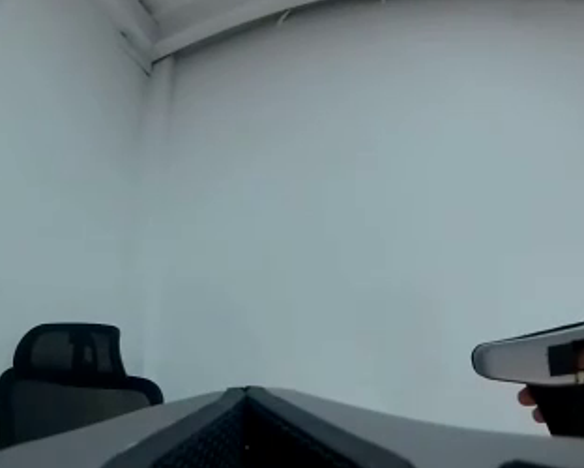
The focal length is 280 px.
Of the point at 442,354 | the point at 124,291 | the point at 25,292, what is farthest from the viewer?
the point at 124,291

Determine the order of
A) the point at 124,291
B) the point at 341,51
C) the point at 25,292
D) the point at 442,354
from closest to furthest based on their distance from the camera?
the point at 25,292, the point at 442,354, the point at 124,291, the point at 341,51

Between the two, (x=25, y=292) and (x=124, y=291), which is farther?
(x=124, y=291)

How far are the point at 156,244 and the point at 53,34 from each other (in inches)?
40.28

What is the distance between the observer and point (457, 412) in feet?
2.528

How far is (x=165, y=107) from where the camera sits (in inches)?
52.96

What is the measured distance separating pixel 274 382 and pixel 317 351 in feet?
0.618

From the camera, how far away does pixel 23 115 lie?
654mm

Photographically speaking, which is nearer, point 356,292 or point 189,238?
point 356,292

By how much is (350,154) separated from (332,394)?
0.862 meters

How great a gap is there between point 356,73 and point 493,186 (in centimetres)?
72.4

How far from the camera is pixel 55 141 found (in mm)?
785

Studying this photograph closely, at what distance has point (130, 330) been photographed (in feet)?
3.278

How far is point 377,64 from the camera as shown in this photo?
117.2cm

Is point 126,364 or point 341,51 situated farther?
point 341,51

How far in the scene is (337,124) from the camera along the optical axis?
1130mm

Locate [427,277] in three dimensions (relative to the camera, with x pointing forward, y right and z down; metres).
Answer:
(0.910, 0.450, 0.141)

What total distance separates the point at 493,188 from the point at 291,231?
29.58 inches

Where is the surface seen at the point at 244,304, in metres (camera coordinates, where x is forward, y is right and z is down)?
(1.005, -0.171, 0.259)

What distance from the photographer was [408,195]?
996mm

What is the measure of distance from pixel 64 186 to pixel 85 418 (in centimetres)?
78.7

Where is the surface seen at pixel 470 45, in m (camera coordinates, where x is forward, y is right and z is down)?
(1.102, 0.849, -0.853)

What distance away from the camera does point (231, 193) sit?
1144mm
